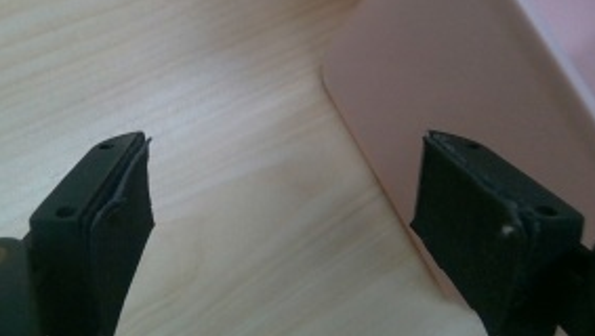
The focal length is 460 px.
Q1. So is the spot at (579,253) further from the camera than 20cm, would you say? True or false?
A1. False

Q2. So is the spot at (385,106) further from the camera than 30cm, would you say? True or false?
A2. False

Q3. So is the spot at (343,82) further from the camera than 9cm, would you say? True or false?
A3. True

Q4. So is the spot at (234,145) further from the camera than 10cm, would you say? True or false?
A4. True

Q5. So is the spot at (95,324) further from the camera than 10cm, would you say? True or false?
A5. False

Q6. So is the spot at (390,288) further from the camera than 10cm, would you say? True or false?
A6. True

